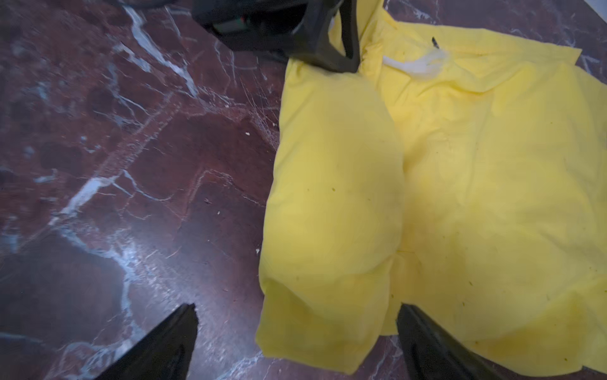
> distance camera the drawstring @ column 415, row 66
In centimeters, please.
Estimated at 20.2 cm.
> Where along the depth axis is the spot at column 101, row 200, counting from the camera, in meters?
The depth is 0.170 m.
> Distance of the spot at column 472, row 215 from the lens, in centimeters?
Somewhere near 19.5 cm.
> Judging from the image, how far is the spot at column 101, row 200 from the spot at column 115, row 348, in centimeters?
roughly 10.5 cm
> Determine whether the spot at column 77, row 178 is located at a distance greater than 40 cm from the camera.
no
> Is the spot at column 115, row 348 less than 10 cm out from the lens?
no
